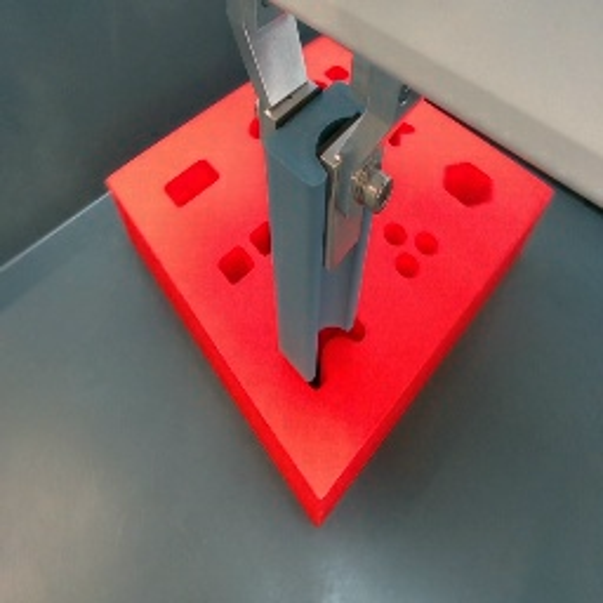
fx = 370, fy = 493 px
For this image, is the camera closer to the point at (326,462) or not, when compared with the point at (24,347)? Return a boolean. Answer: true
Distance of the point at (276,170) from the lens? Answer in a sentence. Answer: The camera is 12.2 cm from the point at (276,170).
How far is the point at (104,486) from where the picture was taken? Tell me briefly. Answer: Approximately 22.0 cm.
Does the point at (133,349) or the point at (528,559) sit farther from the camera? Answer in a sentence. Answer: It's the point at (133,349).
Depth estimate for the point at (488,236), please. Tell me briefly. Answer: Looks like 23.6 cm.
